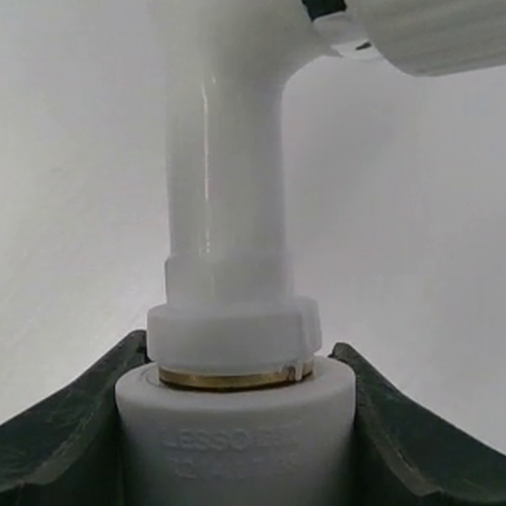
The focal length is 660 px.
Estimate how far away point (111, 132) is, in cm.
29.2
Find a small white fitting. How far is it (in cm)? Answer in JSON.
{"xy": [239, 491], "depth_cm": 9.1}
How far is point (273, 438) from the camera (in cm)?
9.1
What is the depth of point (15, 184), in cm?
29.3
